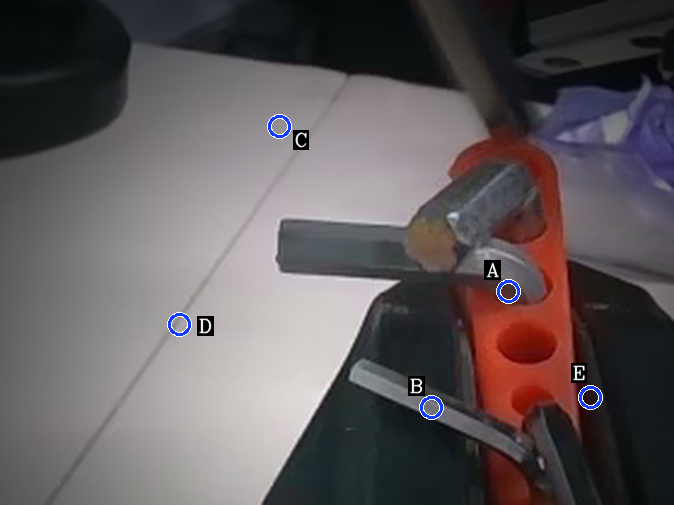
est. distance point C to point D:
22.1 cm
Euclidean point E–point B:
1.3 cm
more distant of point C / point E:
point C
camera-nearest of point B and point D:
point B
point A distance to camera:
7.4 cm
